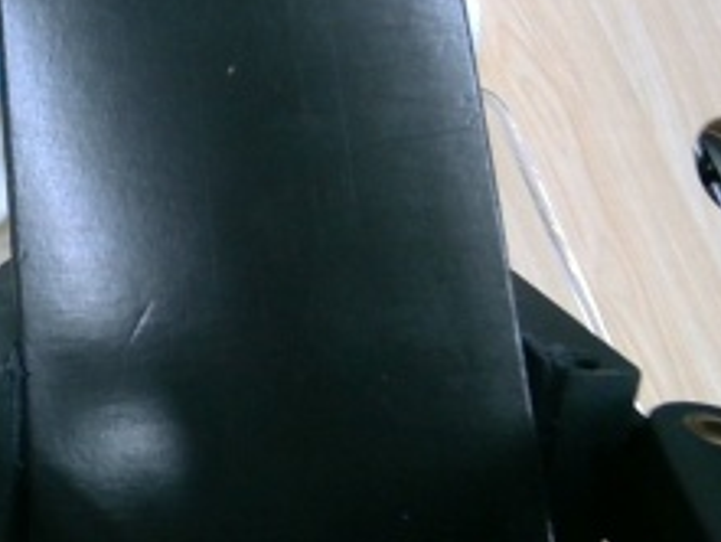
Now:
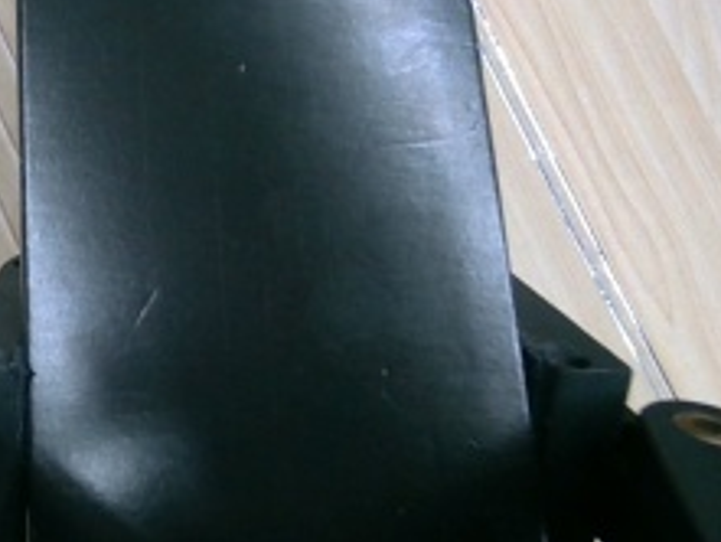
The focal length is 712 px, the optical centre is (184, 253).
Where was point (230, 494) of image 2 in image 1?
moved
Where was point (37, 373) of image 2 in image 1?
moved
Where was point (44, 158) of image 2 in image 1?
moved
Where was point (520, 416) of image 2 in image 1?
moved
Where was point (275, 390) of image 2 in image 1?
moved
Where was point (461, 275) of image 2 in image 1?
moved
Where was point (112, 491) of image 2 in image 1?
moved
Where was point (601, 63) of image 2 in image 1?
[711, 382]
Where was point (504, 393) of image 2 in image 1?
moved
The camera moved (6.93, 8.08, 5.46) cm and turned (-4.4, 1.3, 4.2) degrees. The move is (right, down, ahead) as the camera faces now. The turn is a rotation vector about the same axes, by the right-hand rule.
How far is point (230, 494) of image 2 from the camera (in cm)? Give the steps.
In image 1: it moved, so can't triangulate
Depth by eye ≈ 7.1 cm
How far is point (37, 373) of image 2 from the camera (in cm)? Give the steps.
In image 1: it moved, so can't triangulate
Depth by eye ≈ 7.4 cm
